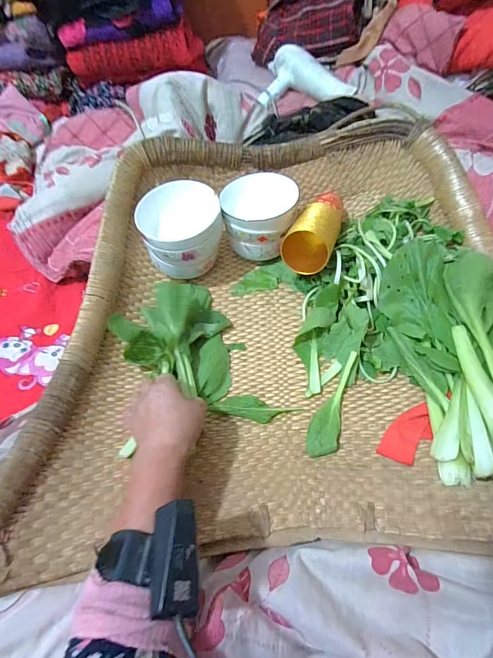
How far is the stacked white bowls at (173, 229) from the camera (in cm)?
56.2
